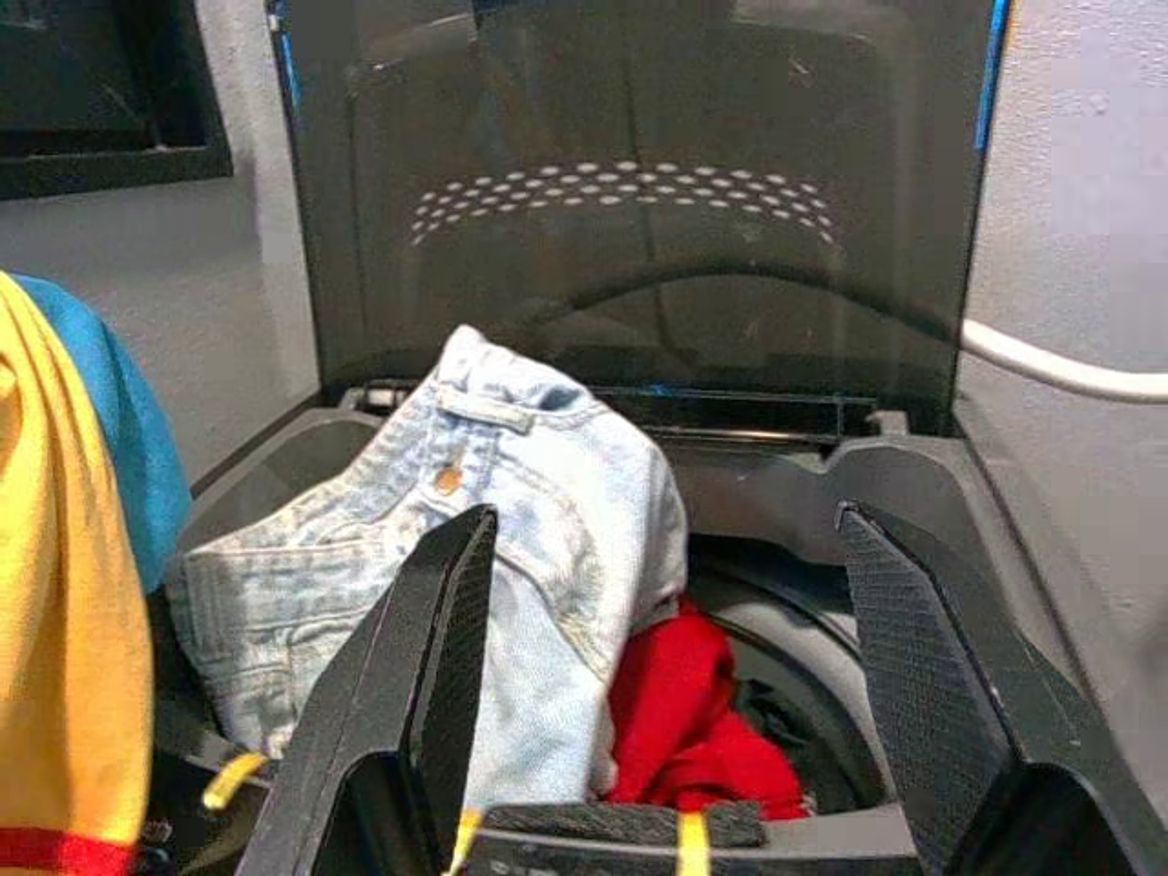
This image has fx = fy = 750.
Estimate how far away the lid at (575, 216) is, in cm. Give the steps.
Physical size: about 41.2 cm
Edge pixels: (303, 216), (973, 216)
Apparent size = 973 - 303 = 670 px
Distance from the camera = focal length * physical size / apparent size = 750 * 41.2 / 670 = 46.1 cm
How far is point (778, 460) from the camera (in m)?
0.462
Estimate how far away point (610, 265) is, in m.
0.482
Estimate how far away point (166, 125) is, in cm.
58.4
